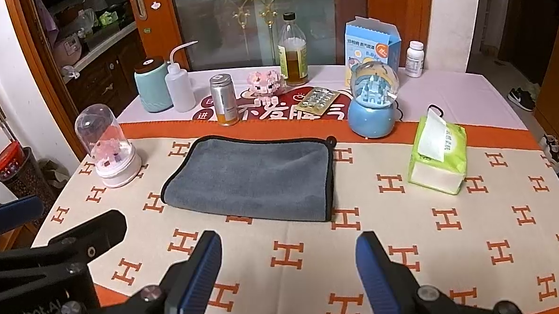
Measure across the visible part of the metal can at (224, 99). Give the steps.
Real size ≈ 12.1 cm
Edge pixels: (219, 73), (229, 125)
Size in the image = √((229 − 219)² + (125 − 73)²) = 53 px
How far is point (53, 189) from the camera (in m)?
1.274
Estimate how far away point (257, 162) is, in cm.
54.9
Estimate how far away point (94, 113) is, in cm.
46.5
